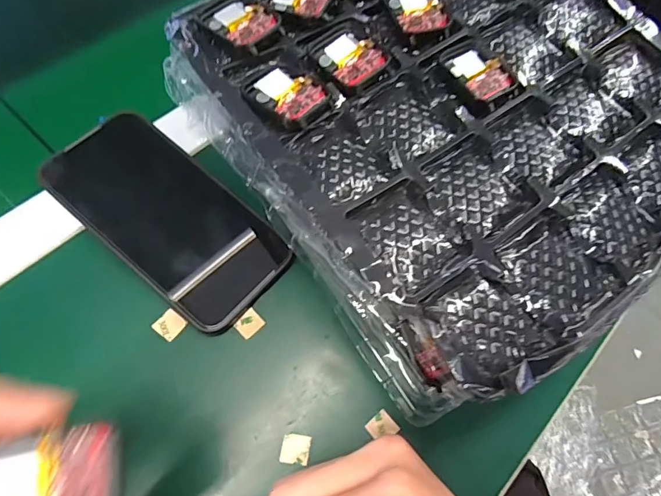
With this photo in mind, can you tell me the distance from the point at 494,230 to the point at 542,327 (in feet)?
0.175

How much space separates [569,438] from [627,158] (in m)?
0.867

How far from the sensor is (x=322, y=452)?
256 mm

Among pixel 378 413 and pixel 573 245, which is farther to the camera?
pixel 378 413

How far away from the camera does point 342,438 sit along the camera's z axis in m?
0.259

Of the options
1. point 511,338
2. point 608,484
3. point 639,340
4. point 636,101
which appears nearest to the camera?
point 511,338

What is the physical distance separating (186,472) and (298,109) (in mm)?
210

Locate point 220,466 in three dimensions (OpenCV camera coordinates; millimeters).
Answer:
(-61, 123, 260)

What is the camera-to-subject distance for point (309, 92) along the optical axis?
0.252 meters

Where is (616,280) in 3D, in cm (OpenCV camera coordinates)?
(14.4, 1.6, 21.5)

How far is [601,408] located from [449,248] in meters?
0.990

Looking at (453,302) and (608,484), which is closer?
(453,302)

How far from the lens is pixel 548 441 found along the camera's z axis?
0.900 m

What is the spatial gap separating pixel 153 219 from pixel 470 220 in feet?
0.637

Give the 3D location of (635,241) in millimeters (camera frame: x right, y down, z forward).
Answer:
(161, -4, 225)

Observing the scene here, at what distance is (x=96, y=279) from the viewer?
28.9 cm

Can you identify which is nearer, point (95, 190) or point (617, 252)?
point (617, 252)

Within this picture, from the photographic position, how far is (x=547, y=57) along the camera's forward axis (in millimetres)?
277

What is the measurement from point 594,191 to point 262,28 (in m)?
0.210

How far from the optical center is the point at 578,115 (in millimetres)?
261

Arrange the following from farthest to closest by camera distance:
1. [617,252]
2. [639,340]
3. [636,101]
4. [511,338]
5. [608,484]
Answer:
[639,340]
[608,484]
[636,101]
[617,252]
[511,338]

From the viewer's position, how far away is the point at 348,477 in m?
0.196

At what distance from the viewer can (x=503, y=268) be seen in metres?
0.216
